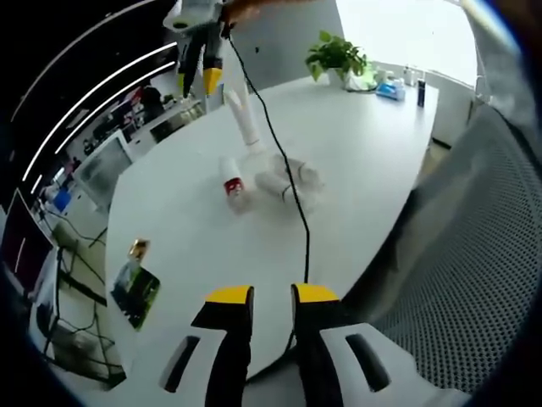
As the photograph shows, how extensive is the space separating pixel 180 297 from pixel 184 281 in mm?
26

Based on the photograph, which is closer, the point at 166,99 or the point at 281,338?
the point at 281,338

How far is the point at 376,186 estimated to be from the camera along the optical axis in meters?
0.28

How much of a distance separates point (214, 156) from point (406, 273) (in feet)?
1.75

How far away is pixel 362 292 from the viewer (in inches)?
7.04

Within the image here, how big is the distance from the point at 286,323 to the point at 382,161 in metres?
0.35

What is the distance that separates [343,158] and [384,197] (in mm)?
135

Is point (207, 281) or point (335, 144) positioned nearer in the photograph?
point (207, 281)

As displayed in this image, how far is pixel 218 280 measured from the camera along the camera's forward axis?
0.764ft

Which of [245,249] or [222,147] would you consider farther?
[222,147]

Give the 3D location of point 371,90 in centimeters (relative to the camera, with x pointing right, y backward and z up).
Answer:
(52.6, -72.8, 61.1)

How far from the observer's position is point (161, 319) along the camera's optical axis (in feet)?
0.64

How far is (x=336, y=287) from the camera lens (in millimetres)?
193

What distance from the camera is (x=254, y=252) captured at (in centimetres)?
25.5

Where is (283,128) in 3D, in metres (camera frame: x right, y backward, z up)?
(0.028, -0.534, 0.235)

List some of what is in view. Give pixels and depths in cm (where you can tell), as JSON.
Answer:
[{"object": "round table", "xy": [373, 161], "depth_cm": 33.4}, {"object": "grey cloth", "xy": [474, 281]}, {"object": "tube", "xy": [243, 121], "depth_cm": 38.4}, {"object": "cable", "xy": [288, 168]}]

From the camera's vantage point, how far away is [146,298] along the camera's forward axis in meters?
0.22

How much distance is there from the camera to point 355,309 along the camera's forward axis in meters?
0.17
